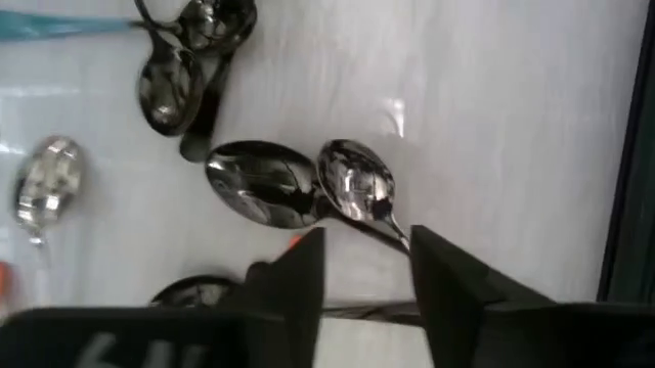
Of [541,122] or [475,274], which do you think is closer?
[475,274]

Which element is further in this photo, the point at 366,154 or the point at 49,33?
the point at 49,33

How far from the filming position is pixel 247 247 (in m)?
0.200

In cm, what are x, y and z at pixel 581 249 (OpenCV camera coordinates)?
(14.4, 3.7, 18.9)

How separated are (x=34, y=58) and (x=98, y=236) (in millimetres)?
111

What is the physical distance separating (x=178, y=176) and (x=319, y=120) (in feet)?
0.297

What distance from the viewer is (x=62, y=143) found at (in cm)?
19.8

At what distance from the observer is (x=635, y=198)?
0.592ft

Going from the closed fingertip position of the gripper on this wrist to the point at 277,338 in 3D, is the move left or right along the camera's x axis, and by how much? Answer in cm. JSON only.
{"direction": "left", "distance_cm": 1.9}

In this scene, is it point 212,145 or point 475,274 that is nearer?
point 475,274

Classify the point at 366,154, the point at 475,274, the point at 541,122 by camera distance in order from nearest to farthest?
the point at 475,274, the point at 366,154, the point at 541,122

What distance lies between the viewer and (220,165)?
0.170 meters

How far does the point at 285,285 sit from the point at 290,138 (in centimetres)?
13.5

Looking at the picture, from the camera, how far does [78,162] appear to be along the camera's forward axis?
0.198m

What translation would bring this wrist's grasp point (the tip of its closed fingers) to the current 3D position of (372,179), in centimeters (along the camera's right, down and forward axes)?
(0.8, -2.1, 4.2)

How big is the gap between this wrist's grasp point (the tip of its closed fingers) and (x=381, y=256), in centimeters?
9.3

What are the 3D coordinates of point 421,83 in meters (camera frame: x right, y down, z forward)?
(0.051, -0.057, 0.186)

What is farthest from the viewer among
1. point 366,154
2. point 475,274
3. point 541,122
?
point 541,122

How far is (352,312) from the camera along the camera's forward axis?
200 millimetres

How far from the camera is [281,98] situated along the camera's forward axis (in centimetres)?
19.1

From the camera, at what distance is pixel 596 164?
0.184 m

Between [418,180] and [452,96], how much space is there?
5.1cm

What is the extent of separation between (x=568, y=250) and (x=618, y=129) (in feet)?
0.238

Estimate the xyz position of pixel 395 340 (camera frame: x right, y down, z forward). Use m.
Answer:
(0.040, 0.094, 0.201)

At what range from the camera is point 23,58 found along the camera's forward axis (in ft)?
0.637

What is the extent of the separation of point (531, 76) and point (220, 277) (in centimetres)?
21.1

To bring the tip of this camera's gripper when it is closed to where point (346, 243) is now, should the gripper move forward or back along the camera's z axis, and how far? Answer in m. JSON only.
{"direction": "forward", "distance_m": 0.088}
